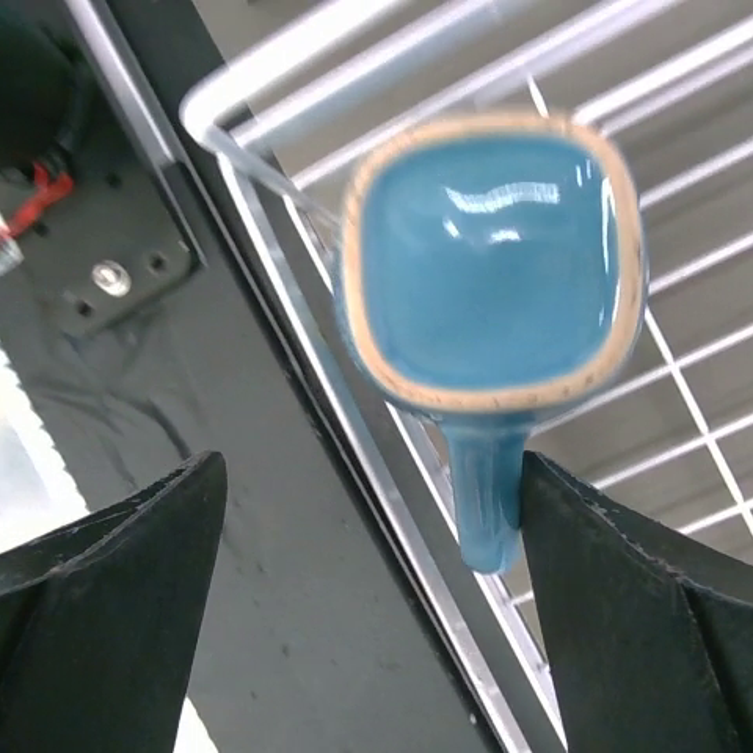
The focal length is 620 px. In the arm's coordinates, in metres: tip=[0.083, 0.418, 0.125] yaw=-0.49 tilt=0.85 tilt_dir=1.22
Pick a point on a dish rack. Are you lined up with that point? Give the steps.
Dish rack: at (739, 432)
Going straight down, the gripper lands at: (413, 420)
Offset right in the image ≈ 0.128 m
Offset up in the image ≈ -0.002 m
Image right, in the arm's axes = (cos(yaw), sin(yaw)) = (cos(-0.49), sin(-0.49)) = (0.882, -0.471)
Image up, in the arm's axes = (-sin(yaw), cos(yaw)) = (0.471, 0.882)
Move = offset right × image right + offset up × image up = 0.128 × (0.882, -0.471) + (-0.002) × (0.471, 0.882) = (0.112, -0.062) m
New position = tip + move = (0.083, 0.418) + (0.112, -0.062) = (0.195, 0.356) m
Length of the move = √(0.112² + (-0.062)²) = 0.128 m
Lined up (within 0.02 m)? 0.128 ≥ 0.02, so no
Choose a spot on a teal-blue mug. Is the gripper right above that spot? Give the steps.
Teal-blue mug: at (491, 281)
Going straight down, the gripper lands at: (413, 420)
Offset right in the image ≈ 0.027 m
Offset up in the image ≈ 0.039 m
Image right, in the arm's axes = (cos(yaw), sin(yaw)) = (cos(-0.49), sin(-0.49)) = (0.882, -0.471)
Image up, in the arm's axes = (-sin(yaw), cos(yaw)) = (0.471, 0.882)
Move = offset right × image right + offset up × image up = 0.027 × (0.882, -0.471) + 0.039 × (0.471, 0.882) = (0.042, 0.022) m
New position = tip + move = (0.083, 0.418) + (0.042, 0.022) = (0.125, 0.440) m
Length of the move = √(0.042² + 0.022²) = 0.047 m
Lined up (within 0.02 m)? 0.047 ≥ 0.02, so no
